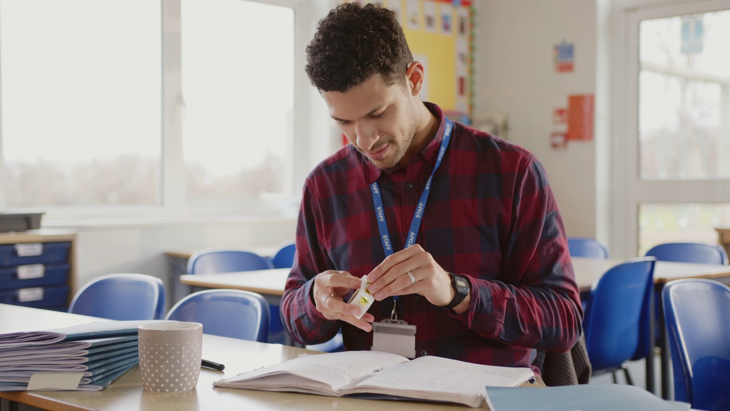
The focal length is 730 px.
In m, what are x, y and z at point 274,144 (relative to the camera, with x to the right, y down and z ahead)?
(-0.65, -0.44, 5.21)

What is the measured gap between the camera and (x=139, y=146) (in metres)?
4.50

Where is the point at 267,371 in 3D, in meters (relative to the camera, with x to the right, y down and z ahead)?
(-0.16, 0.27, 1.19)

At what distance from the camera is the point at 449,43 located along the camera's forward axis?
5734 mm

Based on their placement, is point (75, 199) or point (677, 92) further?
point (677, 92)

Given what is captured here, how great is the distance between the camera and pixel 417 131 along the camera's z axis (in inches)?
65.8

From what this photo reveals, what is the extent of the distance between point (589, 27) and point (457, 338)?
13.8 feet

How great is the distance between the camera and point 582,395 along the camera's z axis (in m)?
0.99

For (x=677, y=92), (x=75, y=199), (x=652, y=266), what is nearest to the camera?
(x=652, y=266)

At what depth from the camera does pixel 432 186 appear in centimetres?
163

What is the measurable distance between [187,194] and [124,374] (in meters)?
3.56

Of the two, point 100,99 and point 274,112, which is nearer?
point 100,99

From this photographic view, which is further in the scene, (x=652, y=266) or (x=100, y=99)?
(x=100, y=99)

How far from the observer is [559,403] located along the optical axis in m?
0.96

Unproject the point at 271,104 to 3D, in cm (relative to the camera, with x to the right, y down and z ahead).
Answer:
(-67, -72, 519)

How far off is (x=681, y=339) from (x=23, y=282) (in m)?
2.84

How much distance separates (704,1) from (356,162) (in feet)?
13.6

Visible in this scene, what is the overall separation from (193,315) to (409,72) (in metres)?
0.90

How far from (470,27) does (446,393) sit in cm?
518

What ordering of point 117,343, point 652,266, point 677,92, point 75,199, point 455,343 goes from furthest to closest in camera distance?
point 677,92
point 75,199
point 652,266
point 455,343
point 117,343

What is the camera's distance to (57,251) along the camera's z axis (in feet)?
11.5

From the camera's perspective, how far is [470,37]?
5.89 m

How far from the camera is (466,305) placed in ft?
4.60
